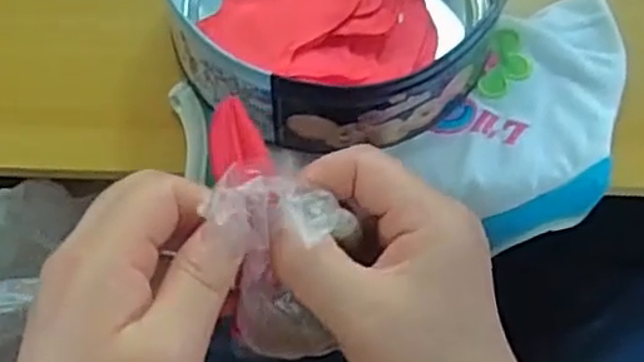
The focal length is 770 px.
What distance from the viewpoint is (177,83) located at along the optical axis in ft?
1.43

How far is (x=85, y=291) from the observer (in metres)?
0.26

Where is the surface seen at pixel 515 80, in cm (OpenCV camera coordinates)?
(10.9, -5.7, 44.5)

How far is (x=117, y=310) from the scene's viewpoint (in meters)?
0.26

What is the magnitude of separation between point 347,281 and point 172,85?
20.4cm

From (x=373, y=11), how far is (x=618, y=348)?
24.6 centimetres

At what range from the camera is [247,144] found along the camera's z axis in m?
0.30

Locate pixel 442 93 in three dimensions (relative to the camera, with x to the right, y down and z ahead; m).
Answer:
(0.061, -0.046, 0.401)

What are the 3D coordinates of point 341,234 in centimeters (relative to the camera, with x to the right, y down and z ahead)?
(0.7, 2.1, 30.9)

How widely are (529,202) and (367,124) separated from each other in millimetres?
105

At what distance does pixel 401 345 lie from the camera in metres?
0.29

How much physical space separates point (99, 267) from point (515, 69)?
0.28 meters

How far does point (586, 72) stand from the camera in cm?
44.2

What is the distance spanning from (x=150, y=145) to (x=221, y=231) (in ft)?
0.54

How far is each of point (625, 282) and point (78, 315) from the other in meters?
0.38

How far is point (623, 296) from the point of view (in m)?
0.50

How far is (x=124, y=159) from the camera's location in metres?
0.44

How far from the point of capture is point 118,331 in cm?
25.2
